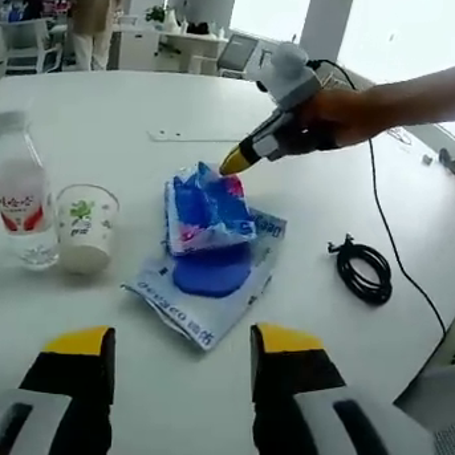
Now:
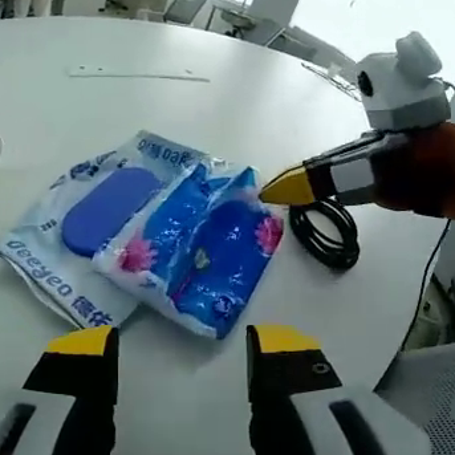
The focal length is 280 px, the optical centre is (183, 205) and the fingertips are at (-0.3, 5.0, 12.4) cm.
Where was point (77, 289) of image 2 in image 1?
[189, 316]
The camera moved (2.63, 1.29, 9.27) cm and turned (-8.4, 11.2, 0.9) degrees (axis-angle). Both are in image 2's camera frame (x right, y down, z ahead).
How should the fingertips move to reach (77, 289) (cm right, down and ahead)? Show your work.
Same point in image 1: (189, 316)
Lens distortion: too large to triangulate
Depth by eye ≈ 17.0 cm
Right of the camera ≈ -7.0 cm
Down from the camera ≈ 5.6 cm
From the fingertips = (right, down, depth) - fingertips = (-7.0, 5.6, 17.0) - (-0.3, 5.0, 12.4) = (-6.7, 0.6, 4.6) cm
Would the fingertips close on that exact spot? no
